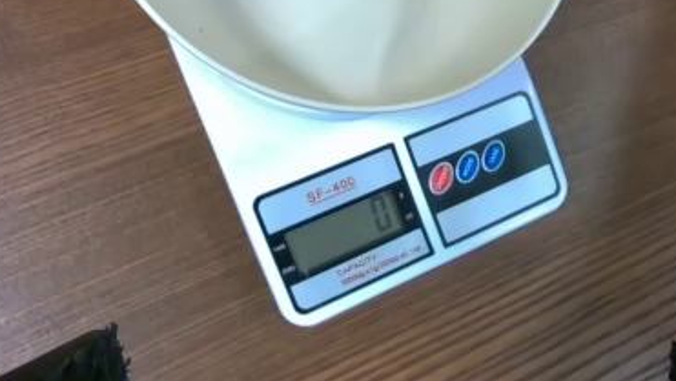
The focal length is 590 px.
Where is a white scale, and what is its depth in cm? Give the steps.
Pixel: (381, 192)
Edges: (231, 188), (525, 69)
Size in the image = √((525 - 231)² + (188 - 69)²) = 317 px
True size ≈ 14.9 cm
Depth = focal length × true size / size in the image = 590 × 14.9 / 317 = 27.7 cm
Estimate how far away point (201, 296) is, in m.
0.263
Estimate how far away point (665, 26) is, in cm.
34.4
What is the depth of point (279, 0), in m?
0.250
